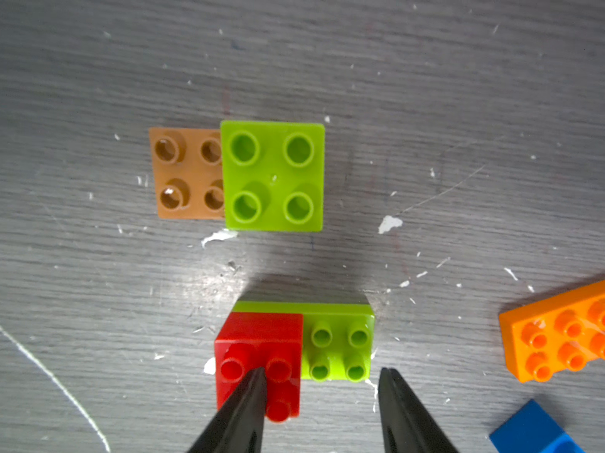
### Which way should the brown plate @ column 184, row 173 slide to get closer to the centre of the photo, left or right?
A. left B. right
B.

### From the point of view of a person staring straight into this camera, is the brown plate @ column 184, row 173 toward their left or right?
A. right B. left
A.

